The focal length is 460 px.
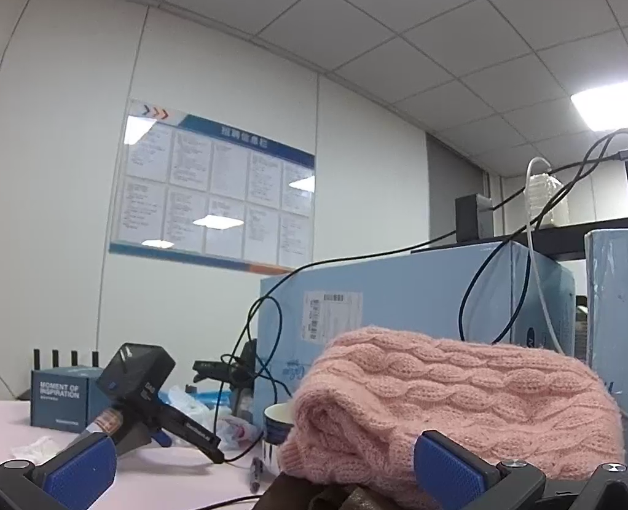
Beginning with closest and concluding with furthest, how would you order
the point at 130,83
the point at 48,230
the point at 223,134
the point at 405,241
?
the point at 48,230 < the point at 130,83 < the point at 223,134 < the point at 405,241

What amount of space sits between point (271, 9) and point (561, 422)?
253.1 centimetres

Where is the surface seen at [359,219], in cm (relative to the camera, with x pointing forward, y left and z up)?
(296.9, -29.7, 23.2)

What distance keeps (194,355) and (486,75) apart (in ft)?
8.131

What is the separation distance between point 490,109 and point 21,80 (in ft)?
9.884

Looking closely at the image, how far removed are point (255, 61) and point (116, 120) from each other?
3.179 ft

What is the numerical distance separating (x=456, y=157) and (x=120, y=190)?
2.897m

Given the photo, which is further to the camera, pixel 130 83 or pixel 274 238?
pixel 274 238

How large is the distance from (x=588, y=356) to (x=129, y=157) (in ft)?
6.905

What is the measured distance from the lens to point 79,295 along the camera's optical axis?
1805 mm

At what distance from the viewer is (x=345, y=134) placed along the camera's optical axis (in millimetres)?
2976

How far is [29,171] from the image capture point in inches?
67.58

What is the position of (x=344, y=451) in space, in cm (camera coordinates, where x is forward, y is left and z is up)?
(25.8, -2.0, -11.8)

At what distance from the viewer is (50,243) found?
5.736 feet

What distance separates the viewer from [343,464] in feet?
0.831

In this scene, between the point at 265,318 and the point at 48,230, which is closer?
the point at 265,318

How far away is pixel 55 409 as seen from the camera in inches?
24.00

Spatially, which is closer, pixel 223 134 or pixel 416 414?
pixel 416 414

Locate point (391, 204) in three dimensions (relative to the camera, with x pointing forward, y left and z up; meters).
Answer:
(3.196, -0.548, 0.359)

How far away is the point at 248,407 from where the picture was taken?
2.500 ft

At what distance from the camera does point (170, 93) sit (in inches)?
87.11

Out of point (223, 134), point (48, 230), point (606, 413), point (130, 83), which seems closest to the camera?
point (606, 413)

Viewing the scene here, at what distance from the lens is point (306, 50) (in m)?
2.659
